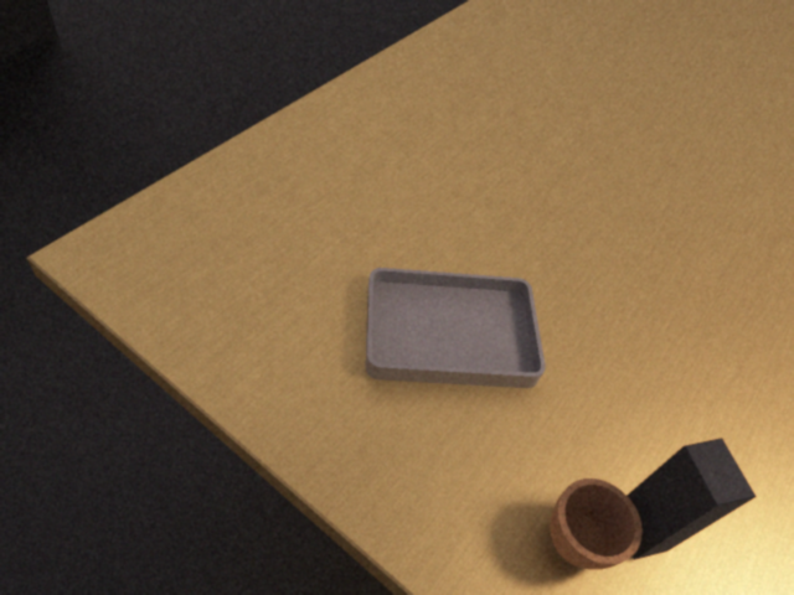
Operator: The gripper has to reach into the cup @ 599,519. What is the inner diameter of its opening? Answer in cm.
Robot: approximately 5.0 centimetres
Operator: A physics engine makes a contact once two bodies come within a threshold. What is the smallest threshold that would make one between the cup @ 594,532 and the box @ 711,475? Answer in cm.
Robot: approximately 0.8 centimetres
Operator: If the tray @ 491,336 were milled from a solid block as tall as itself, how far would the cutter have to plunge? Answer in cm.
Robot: approximately 1.7 centimetres
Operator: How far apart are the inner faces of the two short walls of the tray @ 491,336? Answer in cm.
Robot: approximately 14.8 centimetres
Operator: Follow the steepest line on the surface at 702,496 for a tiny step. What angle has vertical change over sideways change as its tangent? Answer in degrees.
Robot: approximately 89 deg
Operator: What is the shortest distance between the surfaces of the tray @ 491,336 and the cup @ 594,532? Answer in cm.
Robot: approximately 10.3 centimetres
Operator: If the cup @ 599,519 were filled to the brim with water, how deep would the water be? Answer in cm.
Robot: approximately 4.0 centimetres
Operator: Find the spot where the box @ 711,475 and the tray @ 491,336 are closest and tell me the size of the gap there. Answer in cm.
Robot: approximately 11.7 centimetres
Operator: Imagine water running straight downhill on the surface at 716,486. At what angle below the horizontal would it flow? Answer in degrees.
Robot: approximately 1 deg
